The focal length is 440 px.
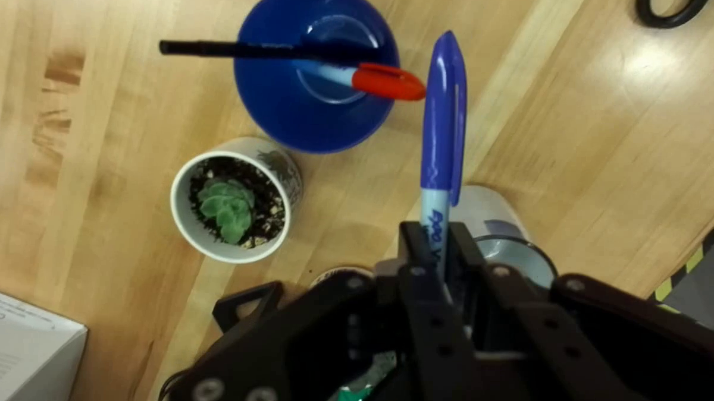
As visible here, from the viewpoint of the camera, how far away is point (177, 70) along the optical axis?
30.8cm

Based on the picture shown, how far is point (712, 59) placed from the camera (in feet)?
0.936

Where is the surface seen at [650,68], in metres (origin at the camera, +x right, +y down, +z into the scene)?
(0.194, -0.088, 0.289)

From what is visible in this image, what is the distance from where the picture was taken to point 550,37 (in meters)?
0.290

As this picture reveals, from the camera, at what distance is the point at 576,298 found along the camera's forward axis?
0.372ft

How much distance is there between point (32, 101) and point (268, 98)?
8.60 inches

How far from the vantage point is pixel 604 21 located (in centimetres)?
28.4

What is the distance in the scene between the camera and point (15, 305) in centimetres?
39.4

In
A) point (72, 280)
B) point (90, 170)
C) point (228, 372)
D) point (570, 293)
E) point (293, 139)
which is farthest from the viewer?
point (72, 280)

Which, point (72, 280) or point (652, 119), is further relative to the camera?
point (72, 280)

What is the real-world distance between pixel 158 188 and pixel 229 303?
0.112m

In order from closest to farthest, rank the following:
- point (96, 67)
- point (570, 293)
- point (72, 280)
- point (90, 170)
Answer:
point (570, 293) → point (96, 67) → point (90, 170) → point (72, 280)

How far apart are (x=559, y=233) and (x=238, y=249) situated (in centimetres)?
24.0

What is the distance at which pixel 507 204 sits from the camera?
29.7cm

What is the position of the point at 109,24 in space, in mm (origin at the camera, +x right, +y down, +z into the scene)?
(-170, -121, 301)

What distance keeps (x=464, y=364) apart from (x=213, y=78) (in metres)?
0.282

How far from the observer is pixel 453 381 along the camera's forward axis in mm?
76

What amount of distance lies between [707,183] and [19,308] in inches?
22.52

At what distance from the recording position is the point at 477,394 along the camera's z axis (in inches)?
2.87

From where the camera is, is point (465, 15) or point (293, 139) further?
point (465, 15)

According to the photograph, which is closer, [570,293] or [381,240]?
[570,293]

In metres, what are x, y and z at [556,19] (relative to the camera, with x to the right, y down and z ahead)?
(0.130, -0.119, 0.287)

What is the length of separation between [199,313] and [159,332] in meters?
0.048
